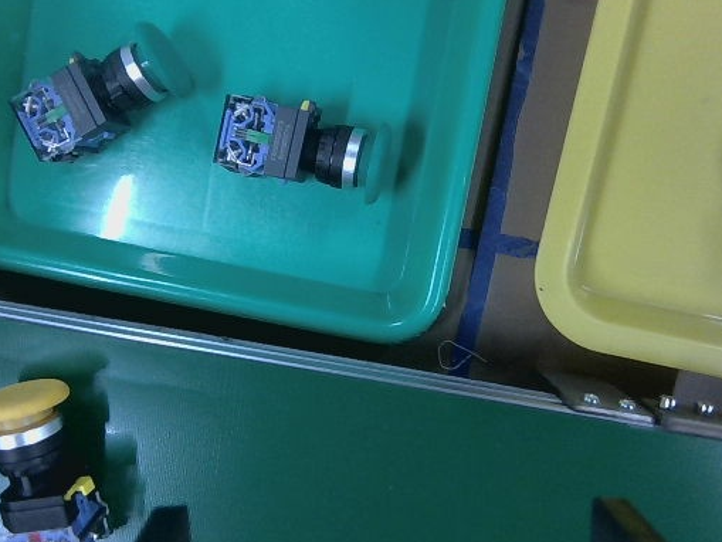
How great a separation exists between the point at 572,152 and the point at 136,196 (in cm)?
21.2

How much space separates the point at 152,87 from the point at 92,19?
0.198 feet

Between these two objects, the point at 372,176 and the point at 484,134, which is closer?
the point at 372,176

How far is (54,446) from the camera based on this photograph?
10.30 inches

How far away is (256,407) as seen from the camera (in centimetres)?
27.4

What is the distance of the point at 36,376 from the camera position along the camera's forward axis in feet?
0.913

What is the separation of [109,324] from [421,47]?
194 millimetres

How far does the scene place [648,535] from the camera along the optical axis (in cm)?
12.6

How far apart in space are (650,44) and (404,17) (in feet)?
0.377

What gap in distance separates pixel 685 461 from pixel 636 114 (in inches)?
6.23

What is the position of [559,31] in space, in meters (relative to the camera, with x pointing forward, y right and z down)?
(0.317, 0.094, -0.113)

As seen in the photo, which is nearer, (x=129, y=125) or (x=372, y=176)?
(x=372, y=176)

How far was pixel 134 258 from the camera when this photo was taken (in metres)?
0.328

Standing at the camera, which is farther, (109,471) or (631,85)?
(631,85)

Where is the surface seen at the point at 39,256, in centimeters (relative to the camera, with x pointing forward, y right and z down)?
(31.8, -15.8, -0.7)

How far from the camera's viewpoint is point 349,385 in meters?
0.271

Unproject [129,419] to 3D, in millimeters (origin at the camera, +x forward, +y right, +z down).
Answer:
(278, -99, 63)

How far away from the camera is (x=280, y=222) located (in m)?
0.332

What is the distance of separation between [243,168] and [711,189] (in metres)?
0.221

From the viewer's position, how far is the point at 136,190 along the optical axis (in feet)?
1.097

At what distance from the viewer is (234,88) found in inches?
12.86
